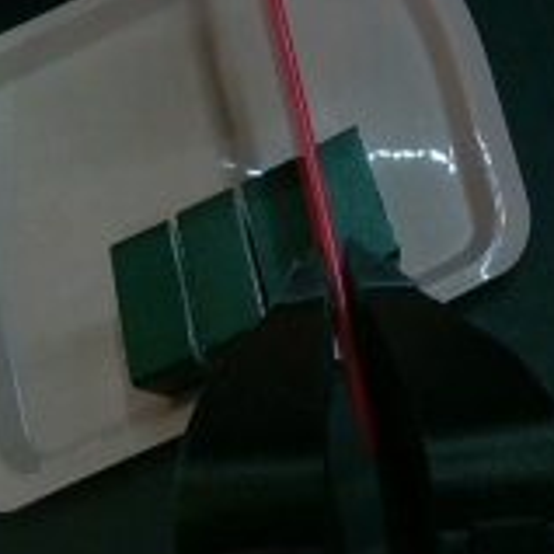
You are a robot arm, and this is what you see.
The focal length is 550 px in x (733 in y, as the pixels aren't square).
### How much deeper does the point at (109, 433) sit in the image than the point at (524, 524), in m?
0.140

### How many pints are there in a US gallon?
There are eight pints in a US gallon.

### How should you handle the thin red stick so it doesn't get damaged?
Hold it with a light, steady grip and avoid bending it.

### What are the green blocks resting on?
A pale tray

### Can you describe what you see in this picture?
A dark gripper holds a thin red stick over a row of green blocks on a pale tray.

